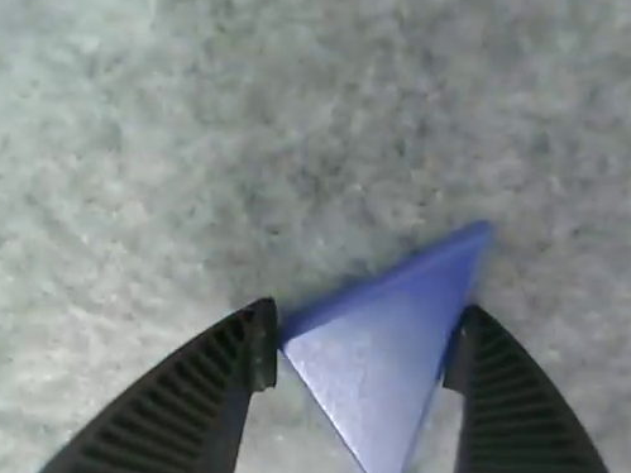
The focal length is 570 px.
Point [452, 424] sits 0.133 m from the camera.
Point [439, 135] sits 0.104 m from the camera.
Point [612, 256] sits 0.110 m from the camera.
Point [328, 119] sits 0.104 m from the camera.
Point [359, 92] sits 0.102 m from the camera.
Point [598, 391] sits 0.122 m from the camera.
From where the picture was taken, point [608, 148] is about 0.102 m away.
